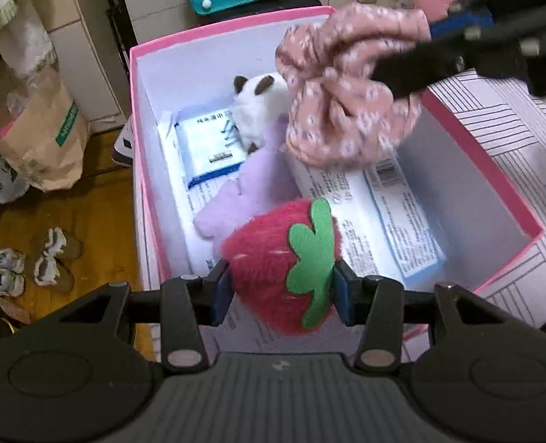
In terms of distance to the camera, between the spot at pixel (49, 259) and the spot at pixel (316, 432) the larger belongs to the spot at pixel (49, 259).
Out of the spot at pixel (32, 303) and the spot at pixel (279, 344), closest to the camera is the spot at pixel (279, 344).
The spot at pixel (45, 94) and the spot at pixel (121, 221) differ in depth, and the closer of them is the spot at pixel (45, 94).
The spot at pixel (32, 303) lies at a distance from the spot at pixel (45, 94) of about seventy centimetres.
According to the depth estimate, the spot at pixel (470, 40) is nine centimetres from the camera.
